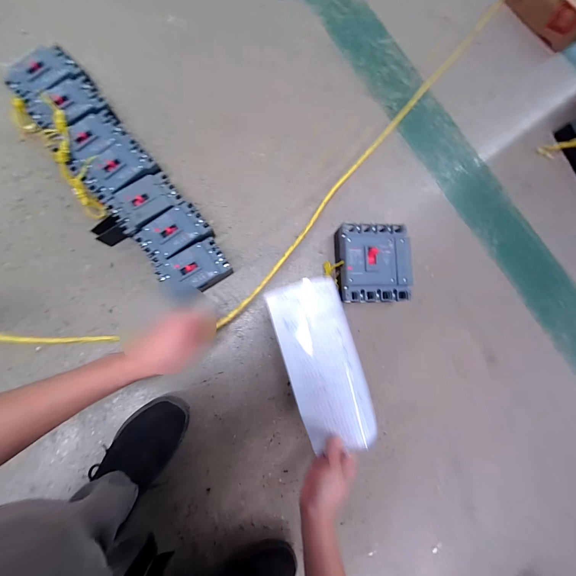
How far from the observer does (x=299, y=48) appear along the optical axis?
0.640 meters

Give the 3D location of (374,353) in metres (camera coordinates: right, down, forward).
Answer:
(0.194, 0.147, 0.596)

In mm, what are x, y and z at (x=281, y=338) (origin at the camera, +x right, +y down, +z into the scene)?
(-12, 92, 486)

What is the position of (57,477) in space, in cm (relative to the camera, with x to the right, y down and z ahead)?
(-41.9, 34.4, 48.2)

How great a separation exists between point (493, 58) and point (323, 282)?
855mm

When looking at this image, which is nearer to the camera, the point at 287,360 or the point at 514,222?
the point at 287,360

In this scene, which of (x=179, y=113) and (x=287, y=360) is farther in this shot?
(x=179, y=113)

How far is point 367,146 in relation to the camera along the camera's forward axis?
0.634 m

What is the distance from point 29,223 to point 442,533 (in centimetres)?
107.2

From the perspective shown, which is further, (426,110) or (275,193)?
(426,110)

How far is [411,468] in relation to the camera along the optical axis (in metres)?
0.575

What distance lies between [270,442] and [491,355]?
55.9cm

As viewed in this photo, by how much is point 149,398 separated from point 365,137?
29.47 inches

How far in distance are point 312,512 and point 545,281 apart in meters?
0.760

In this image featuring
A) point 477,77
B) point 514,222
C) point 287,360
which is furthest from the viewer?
point 477,77

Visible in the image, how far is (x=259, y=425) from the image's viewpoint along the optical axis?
0.545 m

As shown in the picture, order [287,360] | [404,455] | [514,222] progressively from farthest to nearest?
1. [514,222]
2. [404,455]
3. [287,360]

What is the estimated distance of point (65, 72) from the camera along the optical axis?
52.3 centimetres

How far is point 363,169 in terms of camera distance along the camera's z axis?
63.6 centimetres

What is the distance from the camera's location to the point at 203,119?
60.6cm

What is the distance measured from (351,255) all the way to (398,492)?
0.512 metres

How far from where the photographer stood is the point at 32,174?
0.553 meters

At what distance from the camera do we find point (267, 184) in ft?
2.013
